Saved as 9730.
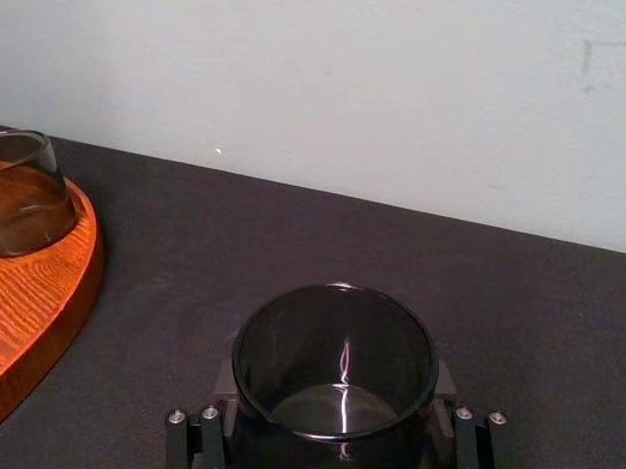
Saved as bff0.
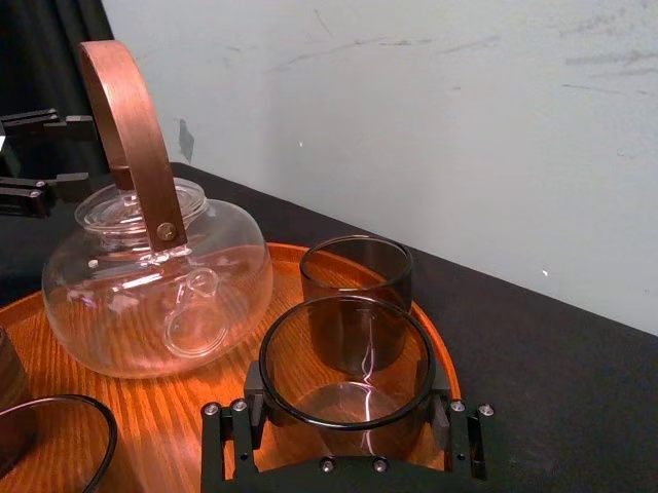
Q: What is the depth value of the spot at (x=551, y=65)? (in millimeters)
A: 263 millimetres
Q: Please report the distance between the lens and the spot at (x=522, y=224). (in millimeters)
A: 316 millimetres
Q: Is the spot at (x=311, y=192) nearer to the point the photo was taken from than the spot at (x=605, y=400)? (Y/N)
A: N
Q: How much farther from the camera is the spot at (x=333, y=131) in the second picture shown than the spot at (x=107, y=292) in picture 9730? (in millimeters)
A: 159 millimetres
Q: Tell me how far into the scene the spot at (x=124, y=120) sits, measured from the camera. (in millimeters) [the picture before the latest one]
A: 440 millimetres
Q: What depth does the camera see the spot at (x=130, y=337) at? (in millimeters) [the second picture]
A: 236 millimetres
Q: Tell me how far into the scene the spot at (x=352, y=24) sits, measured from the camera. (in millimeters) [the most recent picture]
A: 374 millimetres
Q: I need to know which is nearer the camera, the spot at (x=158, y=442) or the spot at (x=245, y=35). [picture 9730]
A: The spot at (x=158, y=442)
